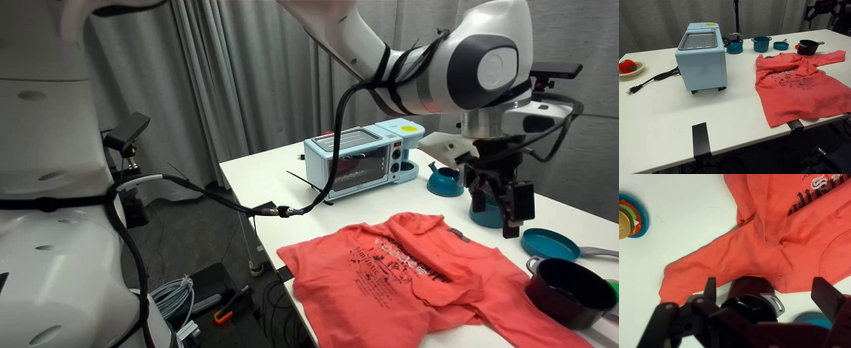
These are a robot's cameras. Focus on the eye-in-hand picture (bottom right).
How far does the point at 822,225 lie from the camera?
0.342m

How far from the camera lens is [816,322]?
1.441 feet

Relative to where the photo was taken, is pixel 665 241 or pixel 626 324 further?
pixel 626 324

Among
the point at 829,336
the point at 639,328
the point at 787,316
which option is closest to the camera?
the point at 829,336

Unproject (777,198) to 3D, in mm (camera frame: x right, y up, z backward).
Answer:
(75, 111, -319)

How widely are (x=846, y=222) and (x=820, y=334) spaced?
0.317m

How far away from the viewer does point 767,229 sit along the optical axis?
340 millimetres

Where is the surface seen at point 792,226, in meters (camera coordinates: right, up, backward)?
(0.104, 0.063, -0.329)

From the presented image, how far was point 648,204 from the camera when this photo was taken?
37.1 cm

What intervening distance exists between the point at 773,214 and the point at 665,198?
0.723 feet

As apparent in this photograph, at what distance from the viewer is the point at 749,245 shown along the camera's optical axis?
1.216ft

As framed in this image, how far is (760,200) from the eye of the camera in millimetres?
318

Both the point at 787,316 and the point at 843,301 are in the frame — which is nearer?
the point at 843,301

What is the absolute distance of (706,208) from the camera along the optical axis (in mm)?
363

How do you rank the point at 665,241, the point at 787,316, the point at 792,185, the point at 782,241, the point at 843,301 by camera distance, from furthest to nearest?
the point at 787,316 > the point at 665,241 > the point at 782,241 > the point at 792,185 > the point at 843,301

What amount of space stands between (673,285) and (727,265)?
154 mm

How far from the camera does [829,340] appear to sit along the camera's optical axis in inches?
2.99

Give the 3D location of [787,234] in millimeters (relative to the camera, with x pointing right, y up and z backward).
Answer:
(99, 50, -340)

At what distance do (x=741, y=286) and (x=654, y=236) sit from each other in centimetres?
23.2

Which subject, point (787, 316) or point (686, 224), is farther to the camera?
point (787, 316)

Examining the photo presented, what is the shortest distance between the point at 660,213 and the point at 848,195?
14.00 inches

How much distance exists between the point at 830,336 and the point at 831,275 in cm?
35.8

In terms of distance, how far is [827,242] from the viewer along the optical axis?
1.184ft
